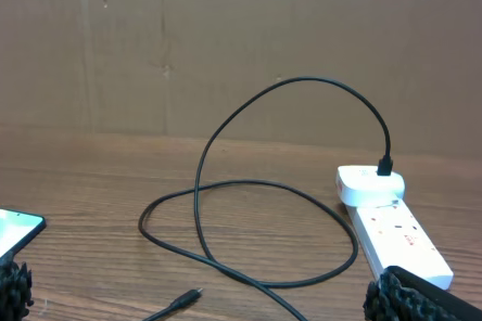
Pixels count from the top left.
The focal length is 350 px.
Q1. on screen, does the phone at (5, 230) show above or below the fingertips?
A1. above

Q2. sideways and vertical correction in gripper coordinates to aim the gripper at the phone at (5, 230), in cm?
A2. left by 22.4 centimetres, down by 16.5 centimetres

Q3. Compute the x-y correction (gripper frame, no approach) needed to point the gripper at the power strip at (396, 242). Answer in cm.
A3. right by 18.3 centimetres, down by 15.1 centimetres

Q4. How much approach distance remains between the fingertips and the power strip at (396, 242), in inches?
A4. 8.1 inches

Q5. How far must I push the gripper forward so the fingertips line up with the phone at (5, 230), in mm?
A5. 240 millimetres

